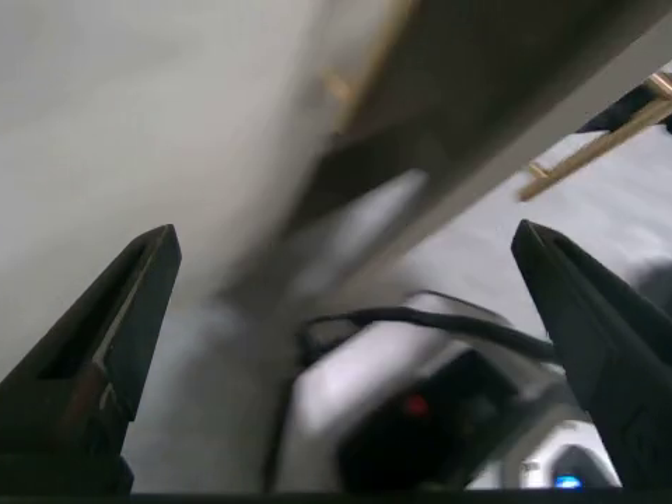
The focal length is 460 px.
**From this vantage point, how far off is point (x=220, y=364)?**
About 28.1 in from the camera.

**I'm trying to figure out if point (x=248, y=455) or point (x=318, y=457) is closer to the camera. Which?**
That would be point (x=318, y=457).

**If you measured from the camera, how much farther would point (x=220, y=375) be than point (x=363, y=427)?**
6.1 in, approximately.

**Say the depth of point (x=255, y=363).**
Looks like 29.0 in.

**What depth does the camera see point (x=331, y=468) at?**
About 20.8 in from the camera.

